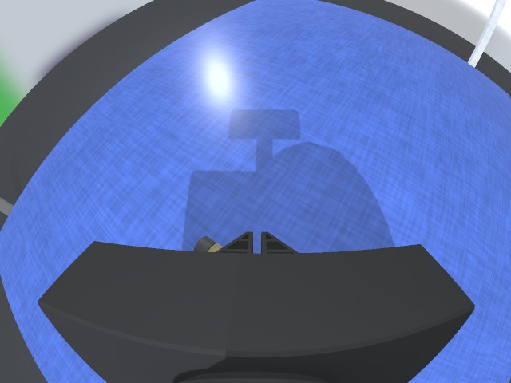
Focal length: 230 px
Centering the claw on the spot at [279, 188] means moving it 2 cm right and 0 cm up.
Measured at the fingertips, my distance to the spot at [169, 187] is 12 cm.
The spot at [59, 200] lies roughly 28 cm from the fingertips.
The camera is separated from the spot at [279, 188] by 20 cm.
